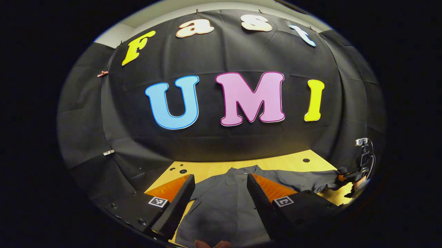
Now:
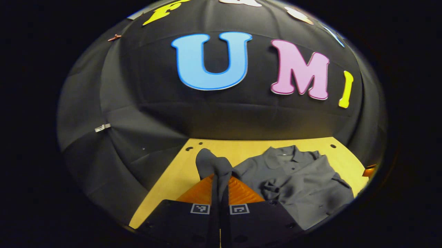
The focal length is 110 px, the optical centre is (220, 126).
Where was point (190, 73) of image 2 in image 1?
[161, 117]
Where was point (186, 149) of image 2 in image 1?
[170, 169]
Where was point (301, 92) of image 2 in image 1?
[251, 120]
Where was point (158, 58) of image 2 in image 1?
[140, 104]
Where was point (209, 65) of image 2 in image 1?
[172, 110]
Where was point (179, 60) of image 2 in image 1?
[152, 106]
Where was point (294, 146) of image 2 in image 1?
[256, 166]
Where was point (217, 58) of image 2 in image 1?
[176, 103]
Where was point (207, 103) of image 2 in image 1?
[177, 137]
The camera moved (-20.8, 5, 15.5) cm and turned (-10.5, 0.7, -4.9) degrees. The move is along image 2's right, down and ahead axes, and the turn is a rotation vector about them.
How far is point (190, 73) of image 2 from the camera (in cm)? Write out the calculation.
Same point in image 1: (161, 117)
Lens distortion: too large to triangulate
Estimated depth ≈ 38.0 cm
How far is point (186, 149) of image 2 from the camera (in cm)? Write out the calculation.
Same point in image 1: (170, 169)
Lens distortion: too large to triangulate
Estimated depth ≈ 55.4 cm
